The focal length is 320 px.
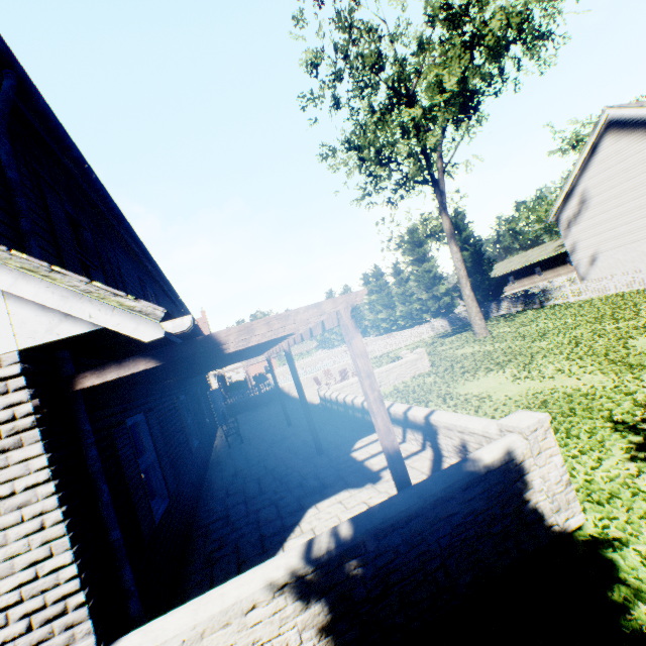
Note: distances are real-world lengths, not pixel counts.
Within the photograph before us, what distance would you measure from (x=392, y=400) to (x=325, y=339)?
6748cm

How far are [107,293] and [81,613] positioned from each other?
105 inches

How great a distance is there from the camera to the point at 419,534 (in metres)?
3.46

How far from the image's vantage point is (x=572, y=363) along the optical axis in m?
9.70

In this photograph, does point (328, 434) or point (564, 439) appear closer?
point (564, 439)

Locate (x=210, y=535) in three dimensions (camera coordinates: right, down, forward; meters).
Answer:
(-2.09, 3.94, 5.98)

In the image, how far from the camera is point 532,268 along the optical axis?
166ft

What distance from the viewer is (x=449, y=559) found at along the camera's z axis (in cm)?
351

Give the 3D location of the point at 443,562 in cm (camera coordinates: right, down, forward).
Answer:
(130, 259, 349)

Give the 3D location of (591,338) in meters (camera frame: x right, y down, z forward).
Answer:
(9.56, 0.56, 11.48)

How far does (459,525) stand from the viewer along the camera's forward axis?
360 cm

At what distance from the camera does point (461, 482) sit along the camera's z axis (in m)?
3.66

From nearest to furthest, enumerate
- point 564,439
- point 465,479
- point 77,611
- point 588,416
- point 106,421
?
point 77,611
point 465,479
point 106,421
point 564,439
point 588,416

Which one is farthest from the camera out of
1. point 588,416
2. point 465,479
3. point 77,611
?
point 588,416

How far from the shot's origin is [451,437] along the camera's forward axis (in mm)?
5555

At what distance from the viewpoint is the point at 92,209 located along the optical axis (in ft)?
21.4

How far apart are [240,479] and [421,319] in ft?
137

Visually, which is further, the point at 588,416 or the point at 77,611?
the point at 588,416

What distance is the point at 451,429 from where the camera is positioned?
5484mm

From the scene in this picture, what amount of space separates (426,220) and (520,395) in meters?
49.9

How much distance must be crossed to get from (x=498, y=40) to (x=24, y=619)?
24.6 m

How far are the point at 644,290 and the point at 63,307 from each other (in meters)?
23.9
